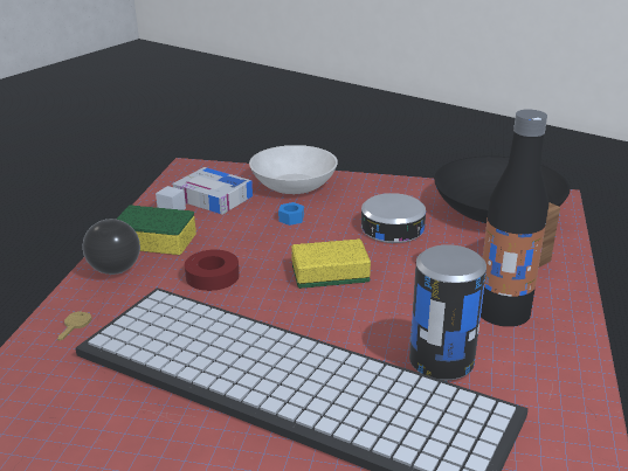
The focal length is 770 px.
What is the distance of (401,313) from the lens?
858 mm

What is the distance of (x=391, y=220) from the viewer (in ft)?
3.224

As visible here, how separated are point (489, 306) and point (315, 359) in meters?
0.208

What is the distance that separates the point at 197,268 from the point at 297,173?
0.323m

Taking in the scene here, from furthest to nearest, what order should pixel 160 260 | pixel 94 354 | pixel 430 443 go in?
pixel 160 260
pixel 94 354
pixel 430 443

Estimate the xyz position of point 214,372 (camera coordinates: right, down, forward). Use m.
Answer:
(-0.096, 0.133, 0.744)

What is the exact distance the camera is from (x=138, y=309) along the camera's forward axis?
2.760 ft

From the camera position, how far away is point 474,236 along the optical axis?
1.013m

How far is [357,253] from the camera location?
919 mm

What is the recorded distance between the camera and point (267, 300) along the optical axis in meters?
0.884

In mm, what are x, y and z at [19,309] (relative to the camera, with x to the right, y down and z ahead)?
(-887, 223, 2331)

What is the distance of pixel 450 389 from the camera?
0.717 m

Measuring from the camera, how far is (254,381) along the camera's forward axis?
731mm

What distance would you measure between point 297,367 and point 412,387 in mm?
113

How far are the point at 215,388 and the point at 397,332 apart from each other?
214 mm

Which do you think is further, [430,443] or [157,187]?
[157,187]

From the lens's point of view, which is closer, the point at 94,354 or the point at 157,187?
the point at 94,354
